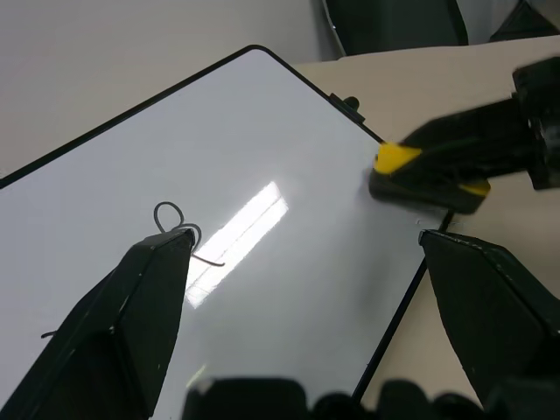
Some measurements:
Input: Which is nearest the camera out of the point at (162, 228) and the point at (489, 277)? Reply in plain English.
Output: The point at (489, 277) is nearer the lens.
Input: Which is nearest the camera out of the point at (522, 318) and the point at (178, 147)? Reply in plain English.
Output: The point at (522, 318) is nearer the lens.
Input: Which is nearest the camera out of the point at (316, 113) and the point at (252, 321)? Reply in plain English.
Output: The point at (252, 321) is nearer the lens.
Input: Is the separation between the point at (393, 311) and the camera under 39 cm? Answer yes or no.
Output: yes
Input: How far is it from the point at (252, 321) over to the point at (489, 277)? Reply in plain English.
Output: Straight line: 12.2 cm.
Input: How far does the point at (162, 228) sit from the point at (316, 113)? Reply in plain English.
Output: It comes to 13.9 cm.
